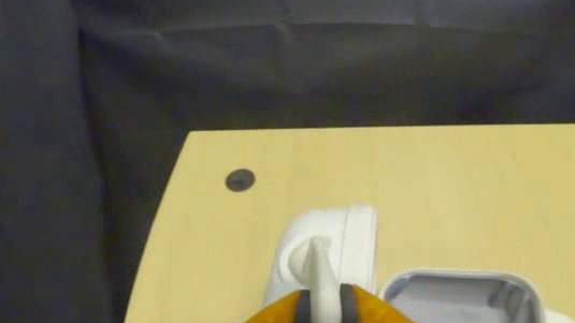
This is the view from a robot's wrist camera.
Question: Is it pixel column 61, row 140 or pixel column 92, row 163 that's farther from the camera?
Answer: pixel column 92, row 163

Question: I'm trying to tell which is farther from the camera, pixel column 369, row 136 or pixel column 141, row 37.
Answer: pixel column 141, row 37

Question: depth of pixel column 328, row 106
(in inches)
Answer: 35.7

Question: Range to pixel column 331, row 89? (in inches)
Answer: 34.1

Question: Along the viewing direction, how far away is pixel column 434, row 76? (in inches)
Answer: 31.2

